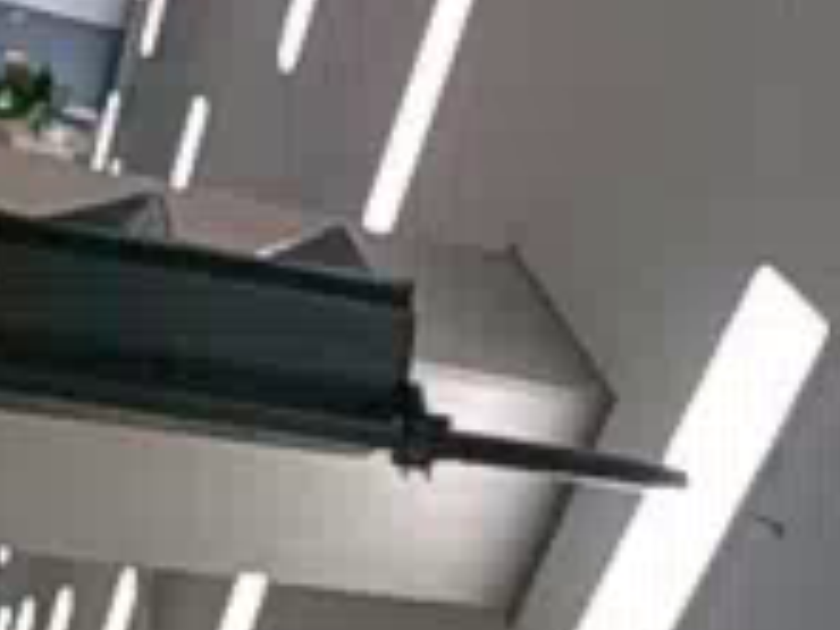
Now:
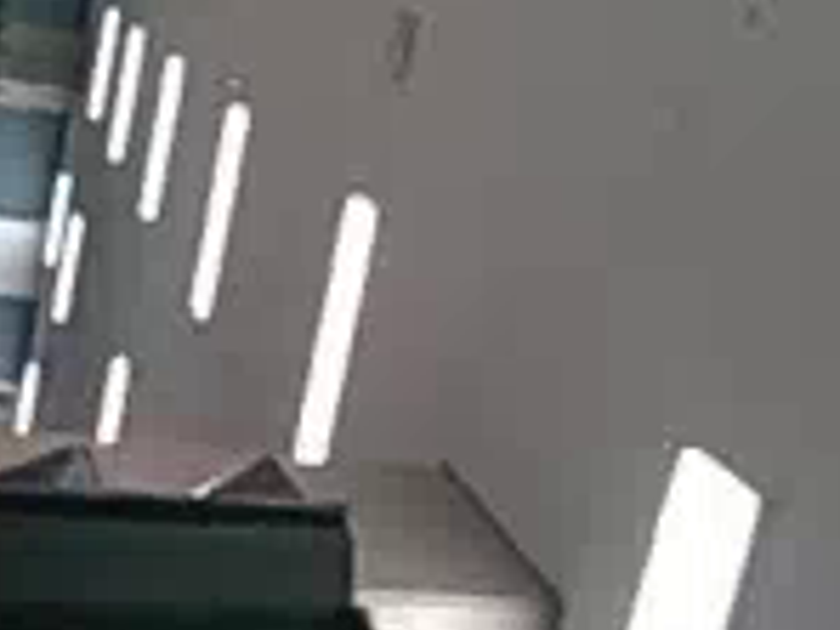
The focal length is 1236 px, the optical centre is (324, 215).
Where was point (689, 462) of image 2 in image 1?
[764, 280]
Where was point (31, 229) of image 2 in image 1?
out of view
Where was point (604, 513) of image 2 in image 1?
[667, 319]
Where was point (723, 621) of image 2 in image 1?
[770, 441]
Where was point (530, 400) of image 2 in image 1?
[609, 197]
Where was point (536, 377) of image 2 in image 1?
[618, 175]
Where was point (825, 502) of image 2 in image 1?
out of view
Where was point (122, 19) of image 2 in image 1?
out of view
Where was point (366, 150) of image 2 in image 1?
out of view
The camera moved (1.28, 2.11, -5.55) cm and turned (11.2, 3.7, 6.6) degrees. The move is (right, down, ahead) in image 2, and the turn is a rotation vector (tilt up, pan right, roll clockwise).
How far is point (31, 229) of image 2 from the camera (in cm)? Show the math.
Same point in image 1: out of view, so can't triangulate
Depth by eye ≈ 1269.4 cm
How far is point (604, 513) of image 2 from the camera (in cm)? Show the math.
Same point in image 1: (667, 319)
Lens distortion: small
Corrected for the turn = (667, 319) rotated by (-11.2, -3.7, -6.6) degrees = (616, 528)
Disparity in y = 528 - 513 = 15 px
Pixels from centre = 528 - 215 = 313 px
Depth = (focal length * move down - pixels from centre * move ahead) / disparity = (1236 * 2.11 - 313 * (-5.55)) / 15 = (2607.96 - (-1737.15)) / 15 = 4345.11 / 15 = 289.7 cm
